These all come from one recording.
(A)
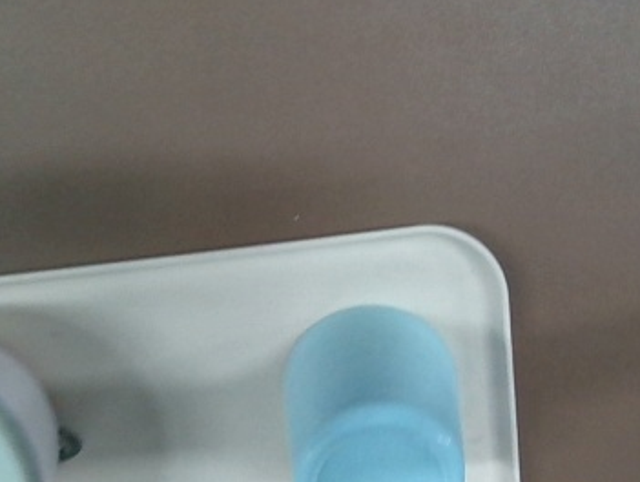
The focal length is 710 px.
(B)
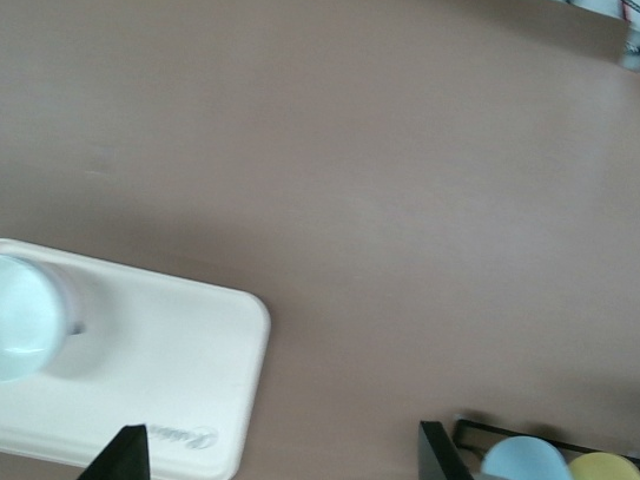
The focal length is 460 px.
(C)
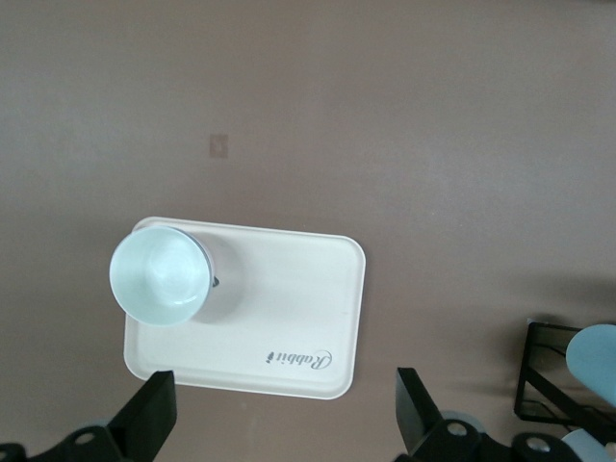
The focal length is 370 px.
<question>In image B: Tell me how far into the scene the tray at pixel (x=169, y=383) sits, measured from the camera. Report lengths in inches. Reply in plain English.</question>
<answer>The tray at pixel (x=169, y=383) sits about 19 inches away.</answer>
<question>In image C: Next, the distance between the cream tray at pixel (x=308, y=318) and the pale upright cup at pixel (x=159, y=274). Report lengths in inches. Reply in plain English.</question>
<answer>I get 8 inches.</answer>
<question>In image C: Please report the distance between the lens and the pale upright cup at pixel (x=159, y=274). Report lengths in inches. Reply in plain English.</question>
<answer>It's about 19 inches away.</answer>
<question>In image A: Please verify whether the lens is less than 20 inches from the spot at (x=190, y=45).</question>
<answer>yep</answer>
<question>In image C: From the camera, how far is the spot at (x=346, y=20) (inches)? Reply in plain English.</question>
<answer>It's roughly 18 inches from the lens.</answer>
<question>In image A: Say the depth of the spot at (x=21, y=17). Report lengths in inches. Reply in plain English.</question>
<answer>It's roughly 11 inches from the lens.</answer>
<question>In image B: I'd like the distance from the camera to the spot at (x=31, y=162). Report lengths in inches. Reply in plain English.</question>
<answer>Roughly 18 inches from the viewpoint.</answer>
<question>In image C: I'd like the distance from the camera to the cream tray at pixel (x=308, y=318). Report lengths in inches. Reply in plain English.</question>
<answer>The depth is 19 inches.</answer>
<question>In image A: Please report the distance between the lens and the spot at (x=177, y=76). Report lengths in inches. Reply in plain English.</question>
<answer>11 inches.</answer>
